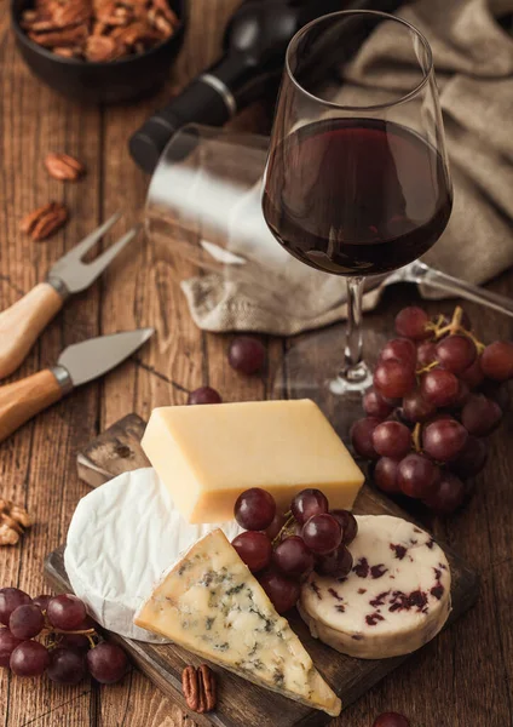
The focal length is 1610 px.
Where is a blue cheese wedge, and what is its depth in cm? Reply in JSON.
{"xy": [234, 624], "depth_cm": 82.9}
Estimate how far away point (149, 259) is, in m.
1.124
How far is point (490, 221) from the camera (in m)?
1.088
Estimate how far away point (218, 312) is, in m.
1.068
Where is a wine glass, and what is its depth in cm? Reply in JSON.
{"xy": [357, 160], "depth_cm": 85.9}
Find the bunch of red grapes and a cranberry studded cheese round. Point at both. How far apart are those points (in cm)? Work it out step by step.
Bunch of red grapes: at (292, 542), depth ≈ 84.6 cm
Cranberry studded cheese round: at (381, 593), depth ≈ 85.4 cm
Difference in the image plane ≈ 5.5 cm
Depth difference = 85.4 − 84.6 = 0.8 cm
Distance = √(difference in the image plane² + depth difference²) = √(5.5² + 0.8²) = 5.6 cm
